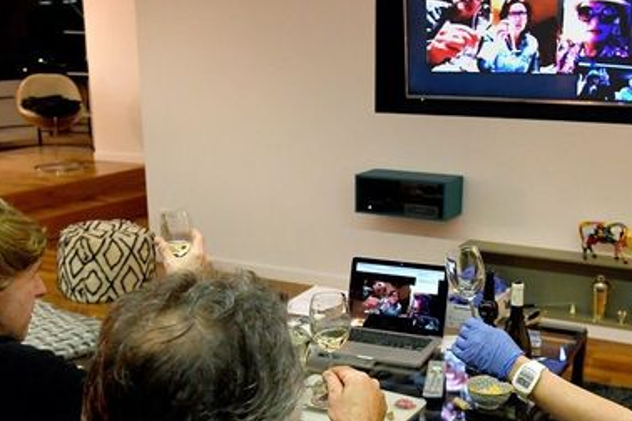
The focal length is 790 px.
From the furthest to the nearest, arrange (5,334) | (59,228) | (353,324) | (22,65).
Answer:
(22,65)
(59,228)
(353,324)
(5,334)

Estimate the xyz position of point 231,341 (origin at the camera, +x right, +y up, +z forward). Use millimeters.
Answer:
(-84, -132, 801)

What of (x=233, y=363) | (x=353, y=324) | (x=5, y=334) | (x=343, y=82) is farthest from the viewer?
(x=343, y=82)

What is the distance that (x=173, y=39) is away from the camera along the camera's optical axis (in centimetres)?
482

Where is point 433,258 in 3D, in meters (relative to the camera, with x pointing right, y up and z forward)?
(0.64, -0.26, 4.26)

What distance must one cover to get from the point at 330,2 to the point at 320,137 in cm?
73

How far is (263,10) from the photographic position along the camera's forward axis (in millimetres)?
4470

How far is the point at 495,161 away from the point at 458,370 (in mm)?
1942

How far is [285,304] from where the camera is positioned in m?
0.93

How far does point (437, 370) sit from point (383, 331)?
32cm

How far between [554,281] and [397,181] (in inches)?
37.4

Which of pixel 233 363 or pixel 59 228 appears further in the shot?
pixel 59 228

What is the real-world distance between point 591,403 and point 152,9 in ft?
13.3

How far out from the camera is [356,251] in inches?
177

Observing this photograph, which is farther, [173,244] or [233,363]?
[173,244]

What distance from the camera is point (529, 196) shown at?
3948mm

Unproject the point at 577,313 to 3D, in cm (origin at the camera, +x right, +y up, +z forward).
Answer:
(130, -51, 384)

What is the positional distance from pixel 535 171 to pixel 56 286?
2.81 m

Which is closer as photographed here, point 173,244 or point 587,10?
point 173,244

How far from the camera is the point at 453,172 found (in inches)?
162

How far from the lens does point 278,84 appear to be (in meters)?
4.52

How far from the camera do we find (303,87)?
444 centimetres

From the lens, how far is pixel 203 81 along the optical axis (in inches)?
188
